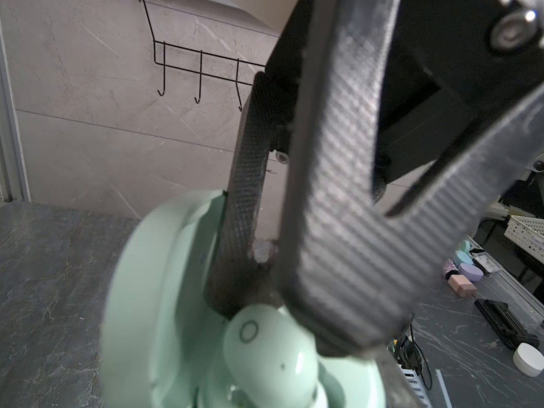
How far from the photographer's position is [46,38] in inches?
21.77

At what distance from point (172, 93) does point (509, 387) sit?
2.728ft

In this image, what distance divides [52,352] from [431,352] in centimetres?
59.3

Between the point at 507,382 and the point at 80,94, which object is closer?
the point at 507,382

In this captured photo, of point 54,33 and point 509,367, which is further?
point 54,33

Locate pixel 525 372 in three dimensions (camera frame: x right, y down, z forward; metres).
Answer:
(0.468, 0.290, 0.472)

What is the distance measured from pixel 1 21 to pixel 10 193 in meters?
0.34

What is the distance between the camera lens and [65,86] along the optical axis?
0.59 metres

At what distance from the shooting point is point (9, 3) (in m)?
0.53

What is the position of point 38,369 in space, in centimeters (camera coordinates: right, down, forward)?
(-29.0, 19.2, 37.7)

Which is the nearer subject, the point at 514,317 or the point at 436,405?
the point at 436,405

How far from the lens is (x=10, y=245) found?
0.54 metres

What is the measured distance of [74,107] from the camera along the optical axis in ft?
2.01

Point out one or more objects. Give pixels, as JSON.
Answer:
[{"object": "mint-green earbud", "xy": [268, 357]}, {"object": "lid", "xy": [137, 319]}, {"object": "open mint case", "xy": [354, 397]}]

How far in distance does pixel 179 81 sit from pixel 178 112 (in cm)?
6.5

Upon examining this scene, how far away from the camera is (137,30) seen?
53.8 cm

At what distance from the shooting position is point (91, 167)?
2.219 feet

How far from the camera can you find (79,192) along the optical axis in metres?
0.71
